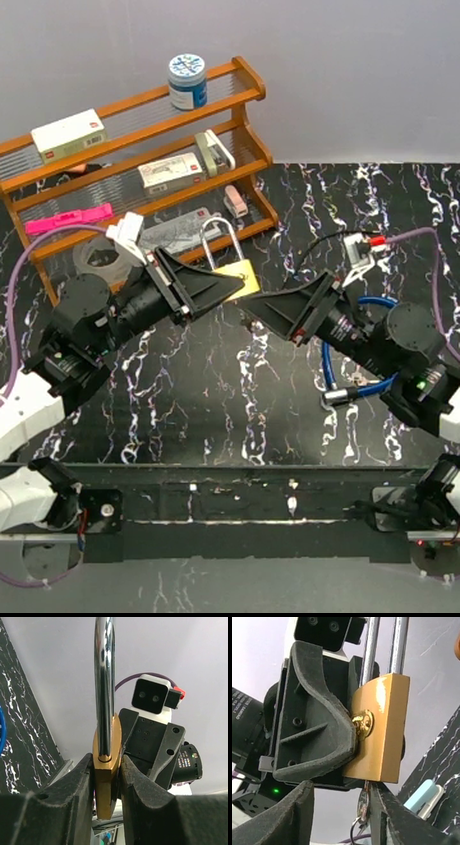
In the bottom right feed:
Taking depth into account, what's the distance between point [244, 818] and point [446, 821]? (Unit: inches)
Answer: 14 inches
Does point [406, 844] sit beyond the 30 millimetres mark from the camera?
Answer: yes
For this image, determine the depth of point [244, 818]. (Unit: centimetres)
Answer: 38 centimetres
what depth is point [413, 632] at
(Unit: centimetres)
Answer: 74 centimetres
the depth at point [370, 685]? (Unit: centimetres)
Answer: 15 centimetres
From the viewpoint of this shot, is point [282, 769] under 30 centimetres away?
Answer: yes
